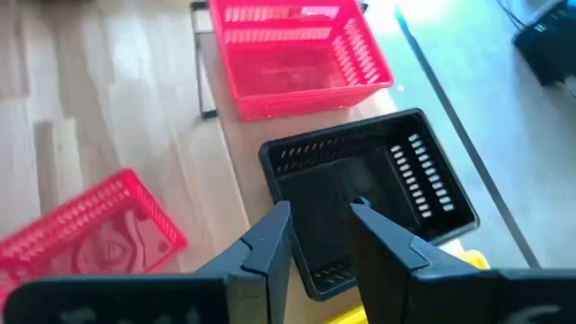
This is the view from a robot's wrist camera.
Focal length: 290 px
nearest to cam (point (498, 47)|point (57, 299)) = point (57, 299)
point (117, 69) depth estimate = 422 millimetres
point (293, 34) depth = 337 millimetres
